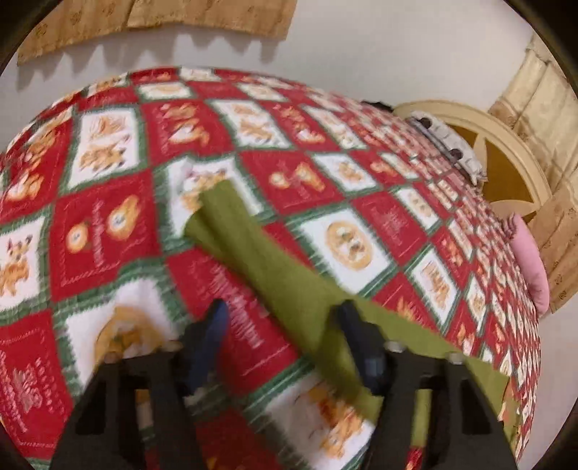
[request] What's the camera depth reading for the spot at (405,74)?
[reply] 42.8 inches
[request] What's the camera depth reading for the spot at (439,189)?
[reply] 16.8 inches
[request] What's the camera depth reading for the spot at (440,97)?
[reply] 38.9 inches
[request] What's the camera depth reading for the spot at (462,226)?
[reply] 13.9 inches
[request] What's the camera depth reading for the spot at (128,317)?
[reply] 3.6 inches
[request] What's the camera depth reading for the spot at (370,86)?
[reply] 52.5 inches
